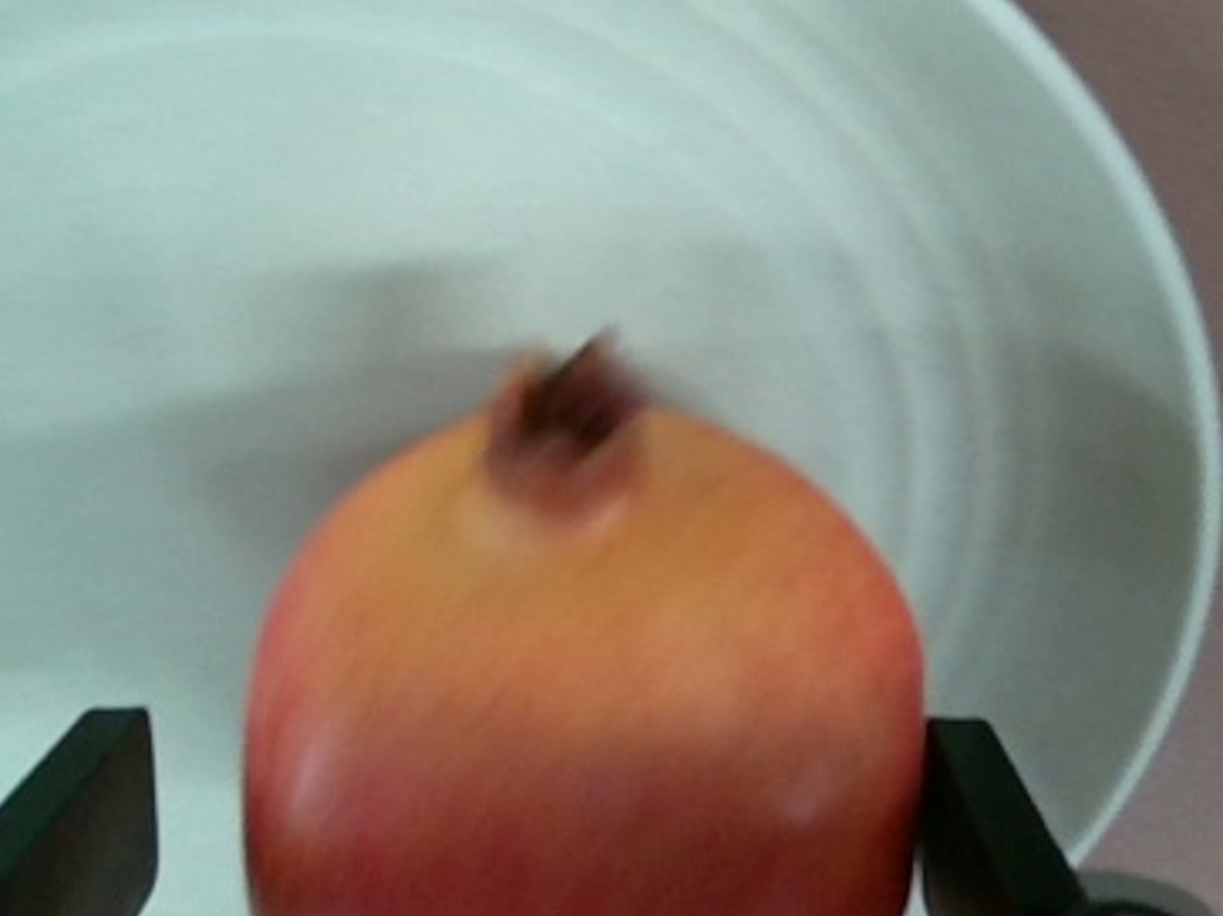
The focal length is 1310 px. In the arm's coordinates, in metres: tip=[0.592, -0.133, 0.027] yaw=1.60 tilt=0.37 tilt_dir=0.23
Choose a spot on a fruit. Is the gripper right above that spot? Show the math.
Fruit: at (584, 718)
Where the gripper would land: (544, 623)
Error right in the image ≈ 0.004 m
Error up in the image ≈ 0.031 m (measured parallel to the ground, though from here the point appears below the landing spot)
Image right, in the arm's axes = (cos(yaw), sin(yaw)) = (cos(1.60), sin(1.60)) = (-0.029, 1.000)
Image up, in the arm's axes = (-sin(yaw), cos(yaw)) = (-1.000, -0.029)
Move = error right × image right + error up × image up = 0.004 × (-0.029, 1.000) + 0.031 × (-1.000, -0.029) = (-0.031, 0.003) m
Goal = tip + move = (0.592, -0.133) + (-0.031, 0.003) = (0.561, -0.130) m
Distance to move = √((-0.031)² + 0.003²) = 0.031 m
Lined up (within 0.02 m)? 0.031 ≥ 0.02, so no
